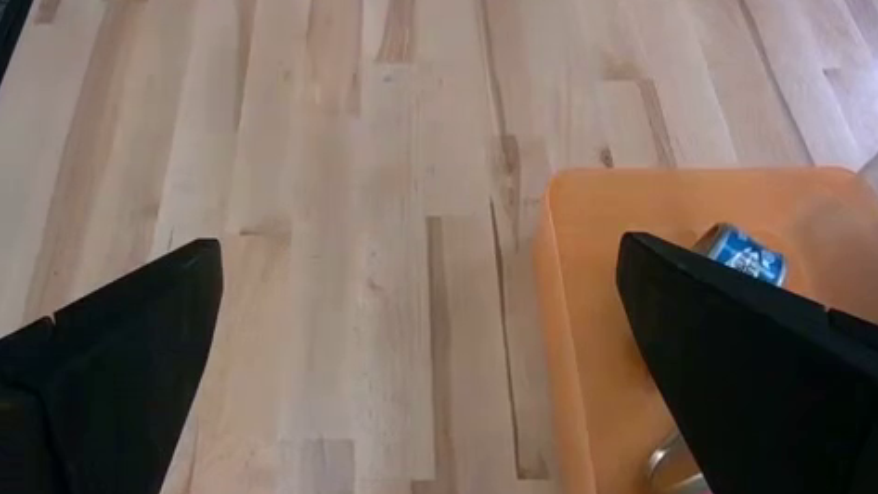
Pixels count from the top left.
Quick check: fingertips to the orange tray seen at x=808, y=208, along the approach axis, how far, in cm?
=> About 23.8 cm.
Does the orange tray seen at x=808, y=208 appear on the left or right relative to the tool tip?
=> Right, judging by the image.
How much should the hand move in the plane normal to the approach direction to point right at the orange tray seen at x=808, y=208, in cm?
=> Go 25.3 cm right and 9.8 cm down.
